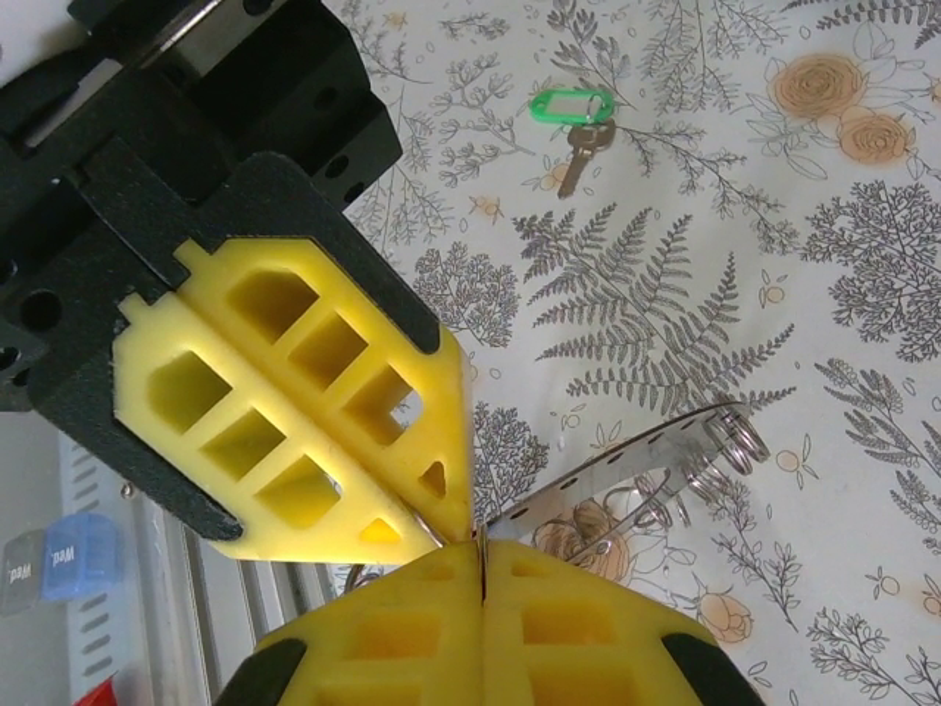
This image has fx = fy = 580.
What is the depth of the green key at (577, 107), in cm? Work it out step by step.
True span: about 5.0 cm
Edges: (528, 107), (613, 107)
Span in pixels = 613 - 528 = 85 px
Distance from the camera = focal length * true span / span in pixels = 580 * 5.0 / 85 = 34.1 cm
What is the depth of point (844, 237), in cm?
25.1
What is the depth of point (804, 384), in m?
0.235
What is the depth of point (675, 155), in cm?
29.3
